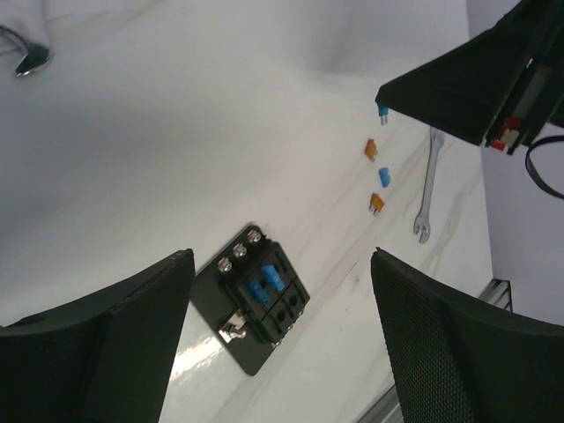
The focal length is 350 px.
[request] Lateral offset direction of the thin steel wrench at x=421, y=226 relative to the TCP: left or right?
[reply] right
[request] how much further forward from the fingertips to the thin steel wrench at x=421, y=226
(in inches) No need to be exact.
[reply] 7in
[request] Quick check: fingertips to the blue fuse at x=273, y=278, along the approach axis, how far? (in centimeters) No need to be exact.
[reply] 3cm
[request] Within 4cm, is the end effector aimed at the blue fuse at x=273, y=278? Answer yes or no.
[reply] no
